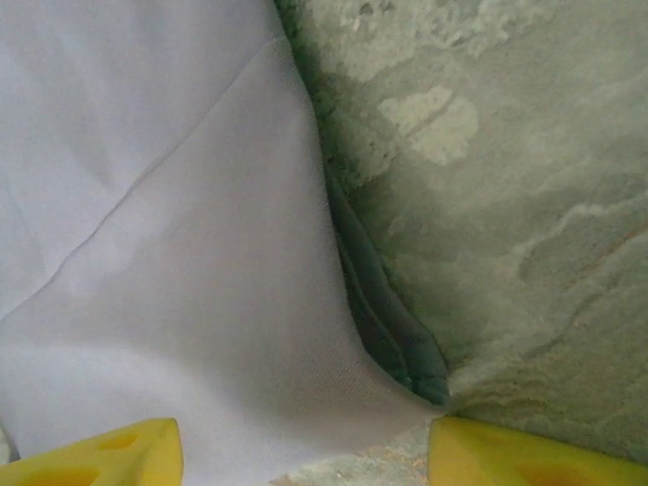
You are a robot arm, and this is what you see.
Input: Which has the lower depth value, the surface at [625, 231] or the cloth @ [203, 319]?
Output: the surface at [625, 231]
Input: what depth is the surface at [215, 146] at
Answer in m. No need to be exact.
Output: 0.11 metres
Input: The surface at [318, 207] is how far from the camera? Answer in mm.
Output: 91 millimetres
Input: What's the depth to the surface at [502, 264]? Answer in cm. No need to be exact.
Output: 8 centimetres
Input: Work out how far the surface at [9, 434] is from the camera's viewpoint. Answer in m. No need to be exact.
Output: 0.35 metres
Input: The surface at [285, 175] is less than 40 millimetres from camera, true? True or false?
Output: false
